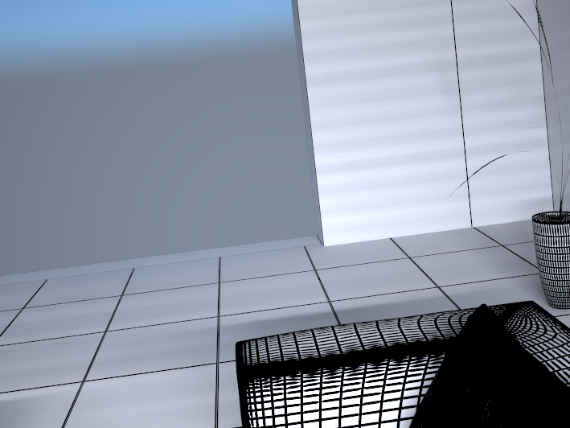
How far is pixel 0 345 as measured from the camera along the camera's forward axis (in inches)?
151

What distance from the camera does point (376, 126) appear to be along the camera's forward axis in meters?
4.91

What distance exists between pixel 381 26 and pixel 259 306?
2.11 meters

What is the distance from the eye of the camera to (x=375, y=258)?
463cm

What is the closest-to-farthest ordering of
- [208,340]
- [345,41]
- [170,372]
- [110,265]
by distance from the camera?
[170,372]
[208,340]
[345,41]
[110,265]

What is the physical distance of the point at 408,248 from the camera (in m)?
4.78

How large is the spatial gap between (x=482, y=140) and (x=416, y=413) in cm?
352

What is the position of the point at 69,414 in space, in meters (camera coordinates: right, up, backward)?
(-0.87, -0.80, -2.98)

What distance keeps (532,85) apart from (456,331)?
3.46 meters

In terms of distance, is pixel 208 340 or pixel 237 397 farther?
pixel 208 340

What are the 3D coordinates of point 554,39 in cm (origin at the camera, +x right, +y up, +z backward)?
(181, 116, -468)

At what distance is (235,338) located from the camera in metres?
3.58

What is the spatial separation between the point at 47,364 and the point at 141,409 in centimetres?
80

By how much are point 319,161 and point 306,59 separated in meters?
0.71

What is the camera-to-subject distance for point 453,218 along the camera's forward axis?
200 inches

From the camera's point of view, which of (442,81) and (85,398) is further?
(442,81)

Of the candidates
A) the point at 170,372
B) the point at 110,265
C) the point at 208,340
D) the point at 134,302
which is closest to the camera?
the point at 170,372

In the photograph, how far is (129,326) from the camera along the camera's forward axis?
391cm

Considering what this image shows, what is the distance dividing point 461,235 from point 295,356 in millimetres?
3254

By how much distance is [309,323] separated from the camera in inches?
144

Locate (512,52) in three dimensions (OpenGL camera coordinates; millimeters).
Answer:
(1595, 1124, -4887)

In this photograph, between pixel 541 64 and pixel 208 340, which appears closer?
pixel 208 340

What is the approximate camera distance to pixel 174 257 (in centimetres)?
523
